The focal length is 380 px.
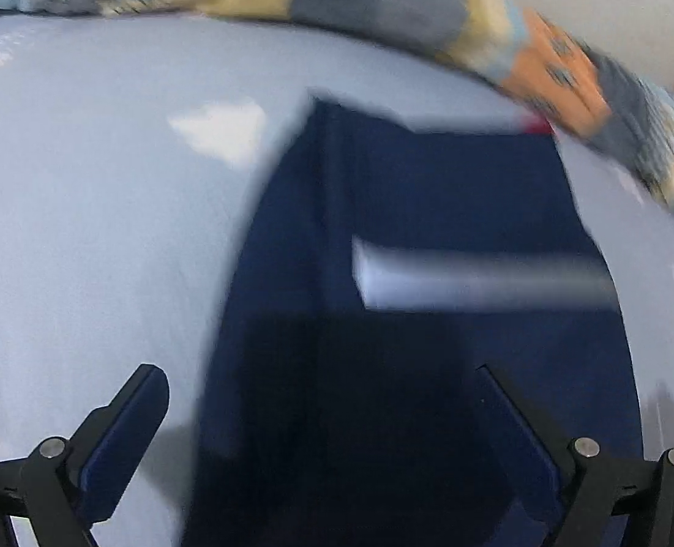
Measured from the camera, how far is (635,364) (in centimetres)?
23.2

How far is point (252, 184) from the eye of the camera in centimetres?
24.3

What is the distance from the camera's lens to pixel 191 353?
165mm

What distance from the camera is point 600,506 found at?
4.5cm

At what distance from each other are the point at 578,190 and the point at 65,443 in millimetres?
461

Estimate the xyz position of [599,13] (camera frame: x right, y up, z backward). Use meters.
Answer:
(0.832, 0.803, -0.740)

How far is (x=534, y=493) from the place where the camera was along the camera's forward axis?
67mm

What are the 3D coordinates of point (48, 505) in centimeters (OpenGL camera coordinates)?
(-5.0, -4.1, -4.2)

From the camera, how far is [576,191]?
1.157ft

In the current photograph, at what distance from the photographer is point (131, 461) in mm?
77

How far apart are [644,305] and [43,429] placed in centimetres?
46.3

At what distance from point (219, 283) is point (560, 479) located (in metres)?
0.17

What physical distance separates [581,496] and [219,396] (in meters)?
0.14

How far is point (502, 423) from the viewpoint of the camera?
0.09 metres

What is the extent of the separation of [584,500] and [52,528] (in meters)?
0.09

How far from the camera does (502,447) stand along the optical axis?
8.8cm

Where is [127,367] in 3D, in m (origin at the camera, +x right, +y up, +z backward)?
(-0.099, -0.045, -0.154)
